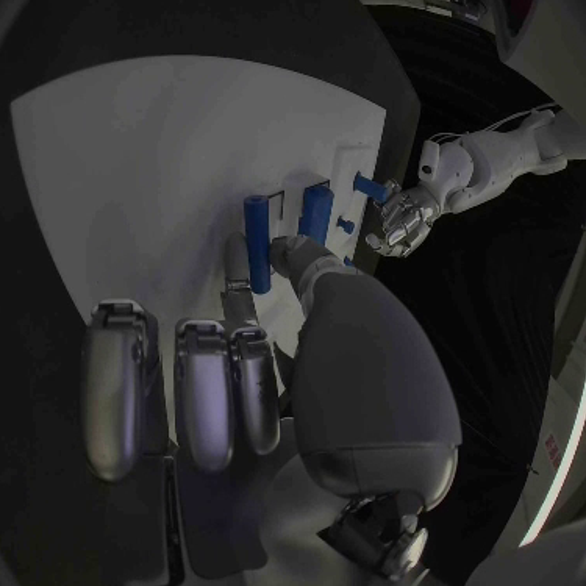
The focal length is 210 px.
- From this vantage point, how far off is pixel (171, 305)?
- 11.2cm.
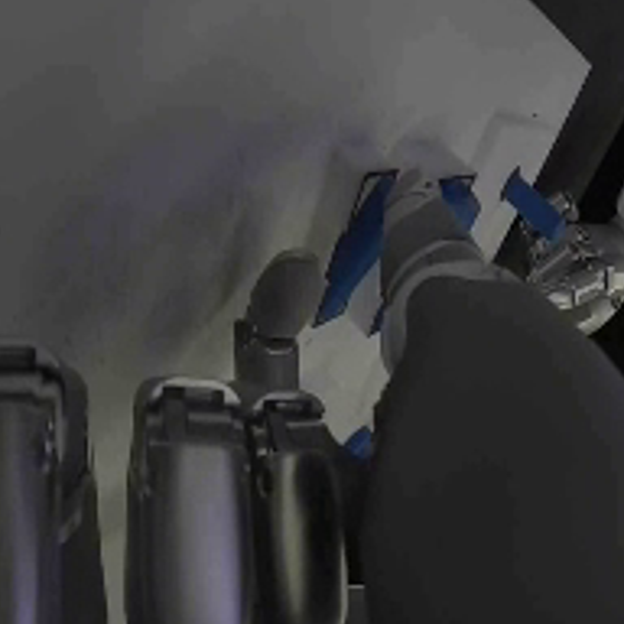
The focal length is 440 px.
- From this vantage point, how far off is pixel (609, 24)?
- 27.4cm.
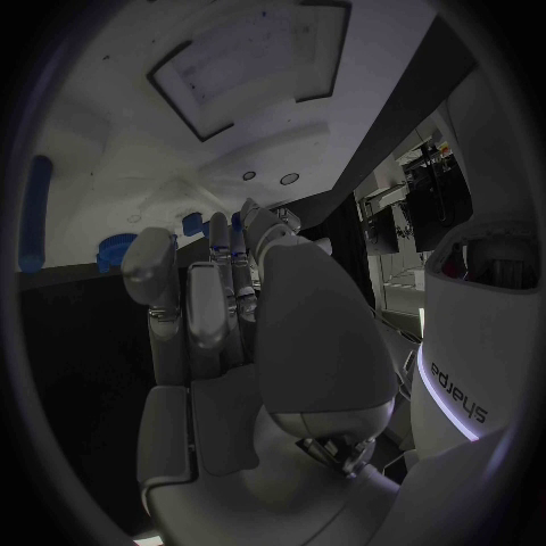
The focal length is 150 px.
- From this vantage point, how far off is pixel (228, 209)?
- 18.9cm.
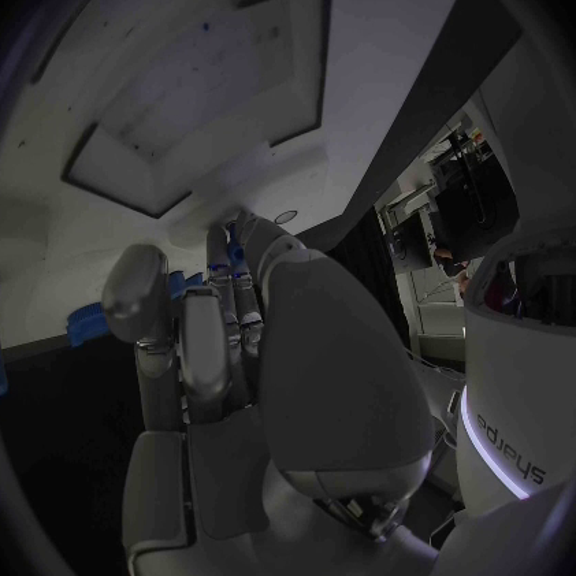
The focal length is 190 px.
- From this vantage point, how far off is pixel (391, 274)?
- 142.0cm.
